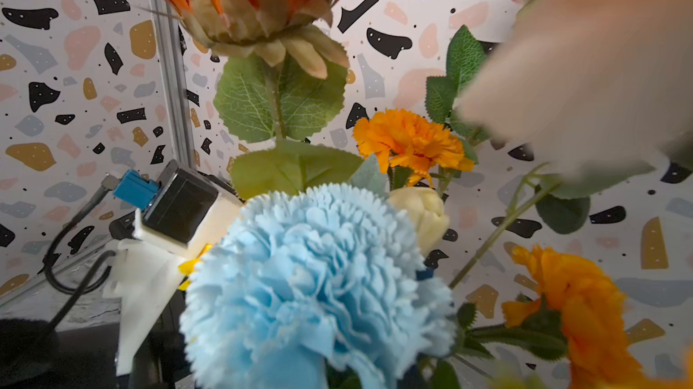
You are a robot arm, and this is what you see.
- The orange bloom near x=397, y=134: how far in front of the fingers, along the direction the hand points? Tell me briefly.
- To be level with the orange bloom near x=397, y=134, the gripper must still advance 102 mm.
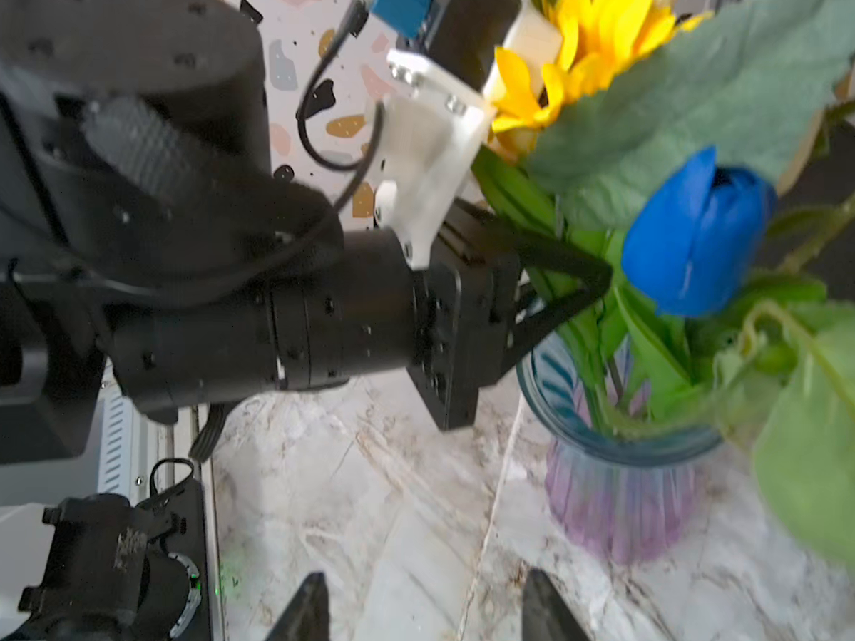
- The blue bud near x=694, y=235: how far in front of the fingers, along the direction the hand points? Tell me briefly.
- To be level with the blue bud near x=694, y=235, the gripper must still advance 63 mm.
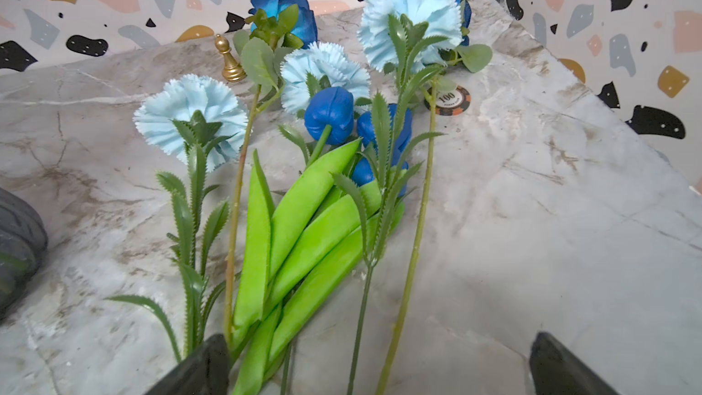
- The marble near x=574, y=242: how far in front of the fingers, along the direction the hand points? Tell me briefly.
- To be level with the marble near x=574, y=242, the gripper must still advance 81 mm.
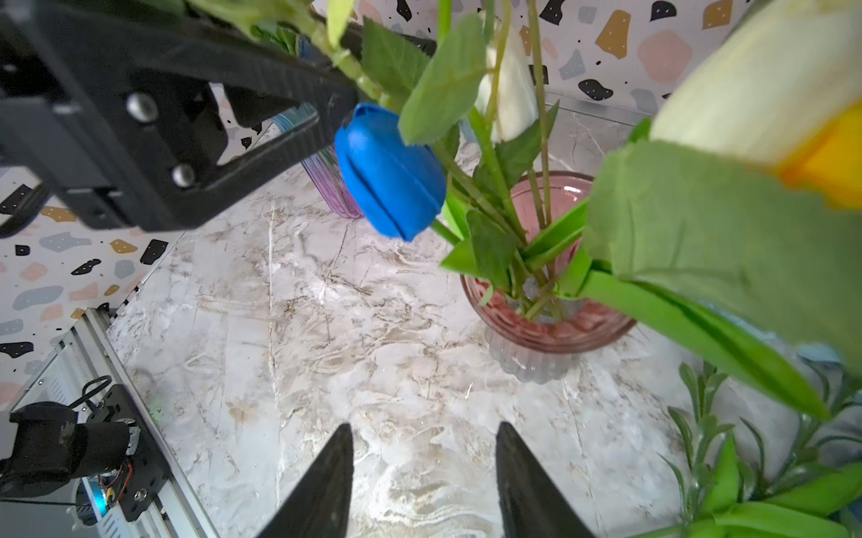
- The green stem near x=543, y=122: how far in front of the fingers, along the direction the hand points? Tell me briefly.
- To be level with the green stem near x=543, y=122, the gripper must still advance 94 mm.
